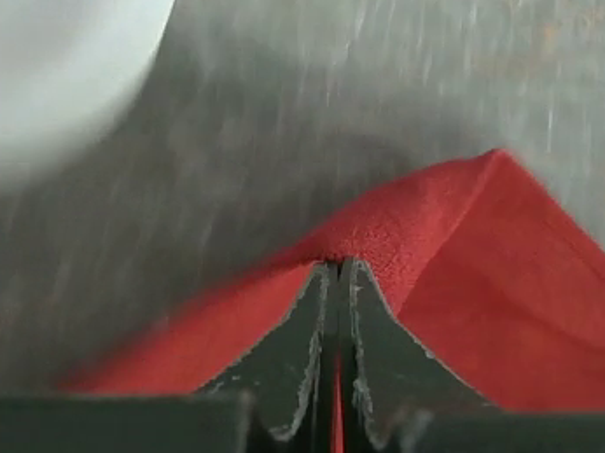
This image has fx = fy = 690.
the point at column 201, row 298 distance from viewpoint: 27.5 cm.
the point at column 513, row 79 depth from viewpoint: 36.3 cm.
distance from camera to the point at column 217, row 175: 27.0 cm.
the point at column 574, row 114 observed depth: 40.3 cm.
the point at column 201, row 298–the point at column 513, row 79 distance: 20.8 cm.
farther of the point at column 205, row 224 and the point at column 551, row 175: The point at column 551, row 175.
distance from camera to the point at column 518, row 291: 33.0 cm.
